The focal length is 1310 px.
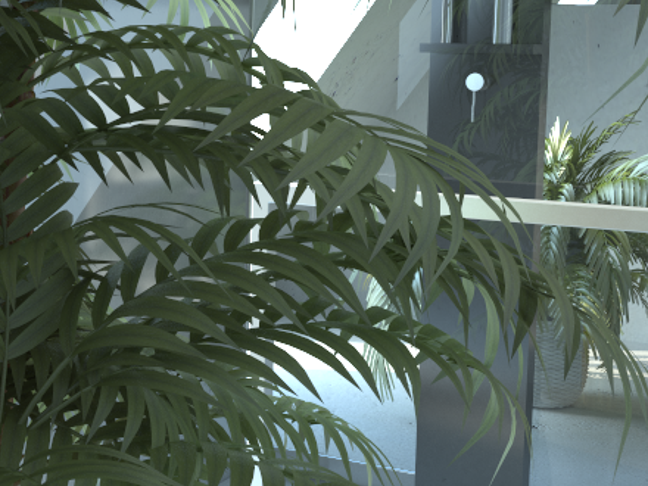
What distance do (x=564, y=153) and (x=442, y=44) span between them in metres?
0.24

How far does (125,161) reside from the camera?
7.28 ft

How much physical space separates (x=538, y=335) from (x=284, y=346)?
41cm

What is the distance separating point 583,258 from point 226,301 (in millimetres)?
1186

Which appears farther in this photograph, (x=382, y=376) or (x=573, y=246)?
(x=382, y=376)

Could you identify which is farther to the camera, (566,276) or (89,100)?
(566,276)

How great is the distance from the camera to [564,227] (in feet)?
6.33

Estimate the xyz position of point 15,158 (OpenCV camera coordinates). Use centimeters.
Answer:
(-22, -6, 93)

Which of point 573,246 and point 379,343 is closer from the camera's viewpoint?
point 379,343

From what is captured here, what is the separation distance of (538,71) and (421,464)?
63 centimetres

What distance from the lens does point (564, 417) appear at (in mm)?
1968

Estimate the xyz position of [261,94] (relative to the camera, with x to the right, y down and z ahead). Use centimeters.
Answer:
(-3, -7, 65)

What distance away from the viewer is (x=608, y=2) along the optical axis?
1865 mm

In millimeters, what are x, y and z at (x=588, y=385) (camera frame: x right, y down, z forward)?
(377, 204, 1946)

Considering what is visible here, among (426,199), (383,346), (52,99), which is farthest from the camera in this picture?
(383,346)

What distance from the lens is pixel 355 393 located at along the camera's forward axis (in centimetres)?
210

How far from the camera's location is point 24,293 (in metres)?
0.86

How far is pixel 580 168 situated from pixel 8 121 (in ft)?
3.85

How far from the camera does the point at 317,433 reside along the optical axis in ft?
7.01

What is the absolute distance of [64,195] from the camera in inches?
35.4

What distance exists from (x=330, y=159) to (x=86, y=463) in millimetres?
278

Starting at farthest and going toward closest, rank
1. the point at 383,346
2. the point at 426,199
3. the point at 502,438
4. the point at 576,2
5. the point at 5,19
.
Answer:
the point at 502,438, the point at 576,2, the point at 383,346, the point at 5,19, the point at 426,199

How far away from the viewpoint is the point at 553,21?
1898mm
